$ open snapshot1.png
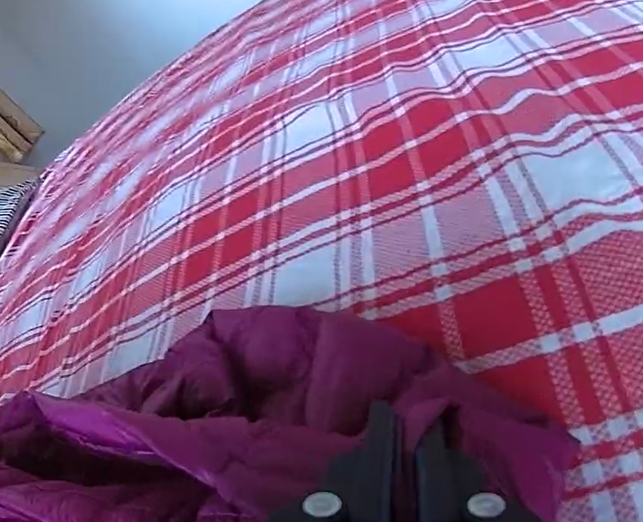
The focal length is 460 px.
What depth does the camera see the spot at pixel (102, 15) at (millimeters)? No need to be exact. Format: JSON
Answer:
{"result_mm": 1835}
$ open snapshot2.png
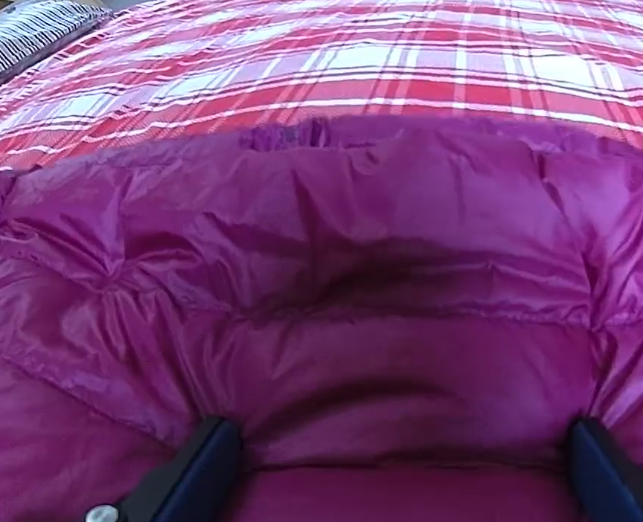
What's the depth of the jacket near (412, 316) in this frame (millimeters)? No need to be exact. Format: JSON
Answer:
{"result_mm": 110}
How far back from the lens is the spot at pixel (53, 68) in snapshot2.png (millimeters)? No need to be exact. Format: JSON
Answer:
{"result_mm": 698}
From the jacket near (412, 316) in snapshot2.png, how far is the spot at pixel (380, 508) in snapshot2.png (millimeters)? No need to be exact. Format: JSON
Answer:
{"result_mm": 47}
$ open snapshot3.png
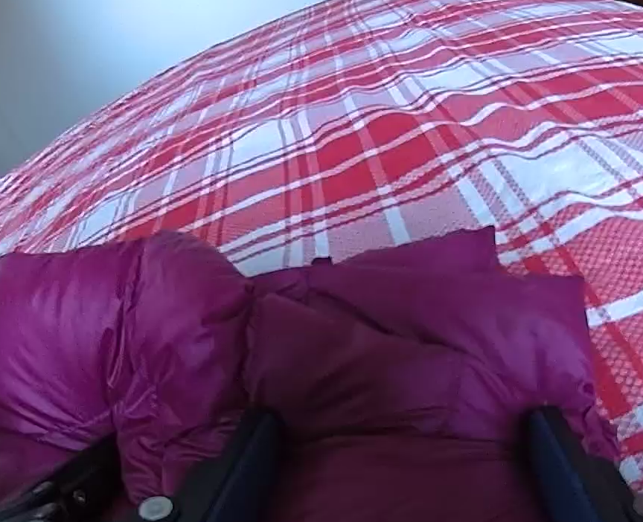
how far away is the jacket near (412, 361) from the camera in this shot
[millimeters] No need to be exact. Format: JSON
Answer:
{"result_mm": 107}
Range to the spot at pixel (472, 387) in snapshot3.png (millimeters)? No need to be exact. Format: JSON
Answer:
{"result_mm": 102}
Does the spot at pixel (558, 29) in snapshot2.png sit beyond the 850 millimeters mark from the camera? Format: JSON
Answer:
{"result": false}
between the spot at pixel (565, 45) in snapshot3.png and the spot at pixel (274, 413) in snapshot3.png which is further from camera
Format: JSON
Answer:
{"result": "spot at pixel (565, 45) in snapshot3.png"}
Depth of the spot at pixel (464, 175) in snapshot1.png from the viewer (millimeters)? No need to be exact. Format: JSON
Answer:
{"result_mm": 241}
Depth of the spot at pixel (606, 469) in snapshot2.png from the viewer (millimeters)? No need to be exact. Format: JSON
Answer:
{"result_mm": 71}
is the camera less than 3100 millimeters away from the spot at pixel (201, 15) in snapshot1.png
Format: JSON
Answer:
{"result": true}
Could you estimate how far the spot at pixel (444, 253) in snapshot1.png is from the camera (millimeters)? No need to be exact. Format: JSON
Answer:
{"result_mm": 217}
